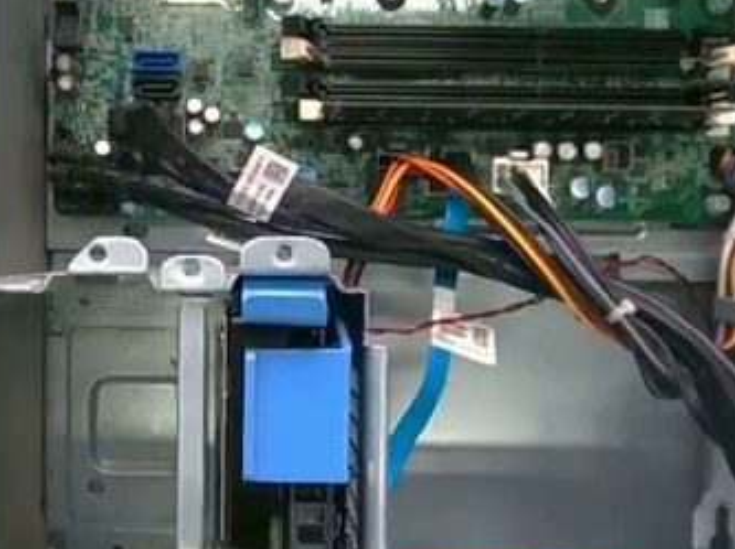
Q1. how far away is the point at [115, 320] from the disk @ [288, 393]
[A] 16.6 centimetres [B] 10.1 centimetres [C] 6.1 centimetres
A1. A

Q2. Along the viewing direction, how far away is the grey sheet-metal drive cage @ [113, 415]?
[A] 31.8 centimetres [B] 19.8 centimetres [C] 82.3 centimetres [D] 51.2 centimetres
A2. A

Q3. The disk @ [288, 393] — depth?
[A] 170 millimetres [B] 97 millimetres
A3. A

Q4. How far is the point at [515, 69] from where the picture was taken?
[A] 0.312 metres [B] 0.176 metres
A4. A

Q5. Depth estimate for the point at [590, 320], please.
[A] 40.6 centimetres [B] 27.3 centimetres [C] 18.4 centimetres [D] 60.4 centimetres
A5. B

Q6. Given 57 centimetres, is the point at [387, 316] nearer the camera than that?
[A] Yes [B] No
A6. A

